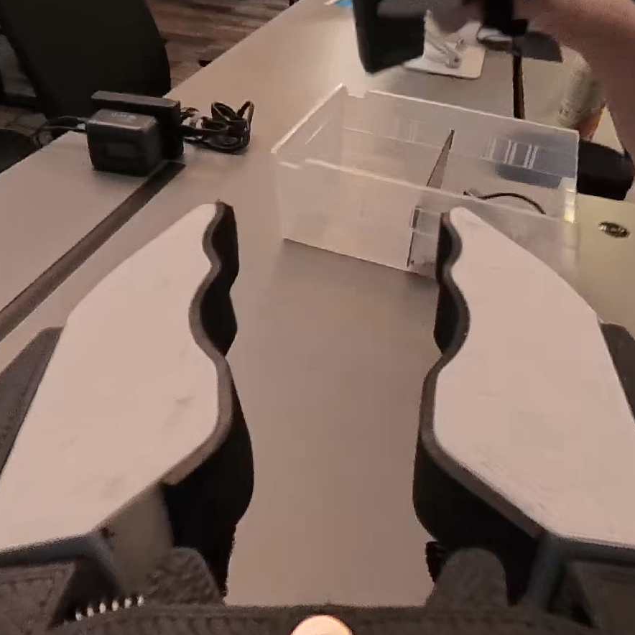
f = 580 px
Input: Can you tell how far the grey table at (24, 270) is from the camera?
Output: Maybe 53.2 centimeters.
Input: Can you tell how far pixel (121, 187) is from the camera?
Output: Maybe 65.3 centimeters.
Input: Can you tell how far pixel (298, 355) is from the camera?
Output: Maybe 47.8 centimeters.
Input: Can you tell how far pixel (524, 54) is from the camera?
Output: Maybe 125.9 centimeters.
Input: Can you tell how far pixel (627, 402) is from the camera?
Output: Maybe 7.8 centimeters.
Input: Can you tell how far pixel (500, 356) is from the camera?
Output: Maybe 8.6 centimeters.
